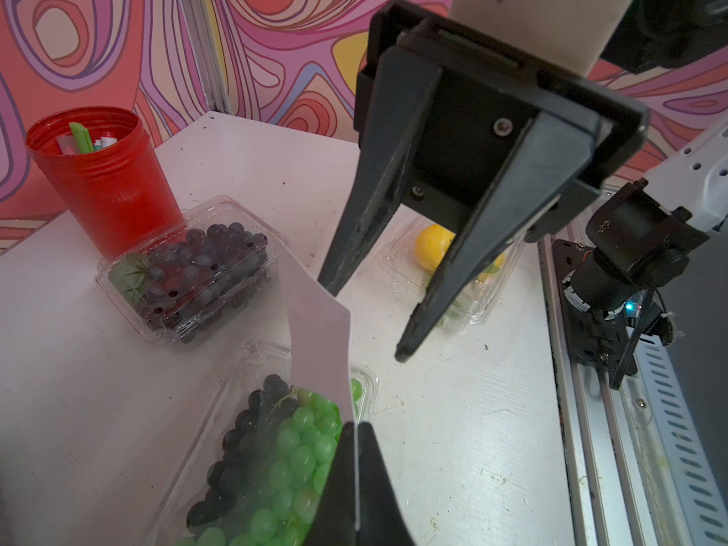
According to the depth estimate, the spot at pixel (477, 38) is 11 cm from the camera.
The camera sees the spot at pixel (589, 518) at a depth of 27 cm.
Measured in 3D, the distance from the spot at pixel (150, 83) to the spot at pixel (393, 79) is 68 cm.
